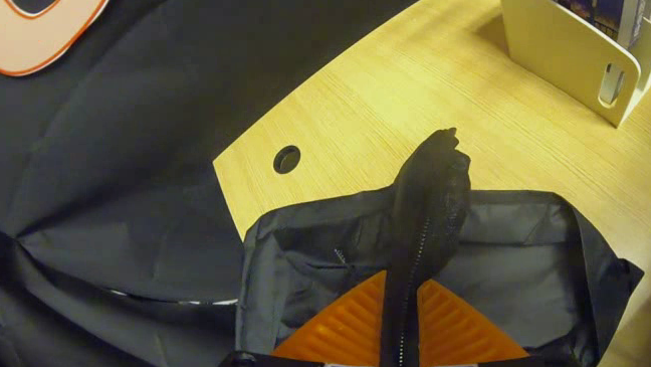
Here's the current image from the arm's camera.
Checking: how far is the spot at (x=204, y=244) from the spot at (x=636, y=170)?
Options: 0.575 metres | 0.859 metres
Answer: 0.859 metres
Checking: how far is the spot at (x=488, y=67) from the spot at (x=563, y=68)?
Options: 0.140 metres | 0.245 metres
Answer: 0.140 metres
Checking: how far is the spot at (x=225, y=54) from the spot at (x=272, y=32)?
Options: 0.413 metres | 0.043 metres | 0.091 metres | 0.194 metres
Answer: 0.091 metres
Less than 0.7 metres from the camera: is that where the spot at (x=488, y=67) is?
Options: Yes | No
Answer: Yes
Say which is nearer to the lens: the spot at (x=636, y=170) or the spot at (x=204, y=244).
Options: the spot at (x=204, y=244) | the spot at (x=636, y=170)
Answer: the spot at (x=636, y=170)
Need depth of the spot at (x=446, y=346) from the camera.
Options: 0.085 metres | 0.043 metres
Answer: 0.085 metres
